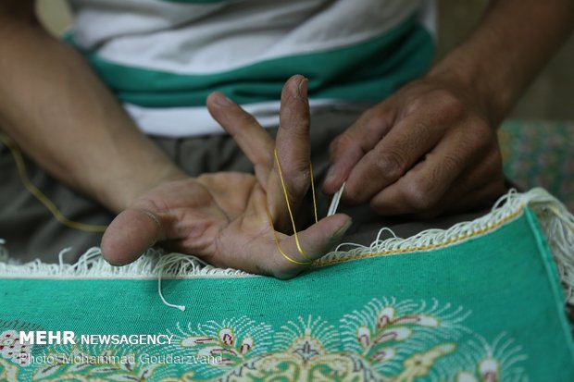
Estimate how far from the lens the surface at (156, 45) is.
a) 297.3 cm
b) 76.1 cm
c) 150.5 cm
d) 38.5 cm
b
Looking at this photo, is the surface at (374, 4) or the yellow thread loop at (291, 215) farther from where the picture was taken?
a) the yellow thread loop at (291, 215)
b) the surface at (374, 4)
b
Work out how far the white thread at (164, 300) is from the camera's viewpoint.
a) 60.2 cm
b) 30.3 cm
a
How far is the surface at (134, 164) from where the picture was taken?
a) 131.2 cm
b) 238.9 cm
c) 72.1 cm
d) 435.0 cm
c
Length of the straight line joining the surface at (134, 164) and the yellow thread loop at (291, 215)?
a) 7.8 cm
b) 3.8 cm
c) 1.8 cm
d) 16.2 cm
d
What's the distance to the surface at (18, 289) from the camera position?
a) 63.8 cm
b) 108.1 cm
a
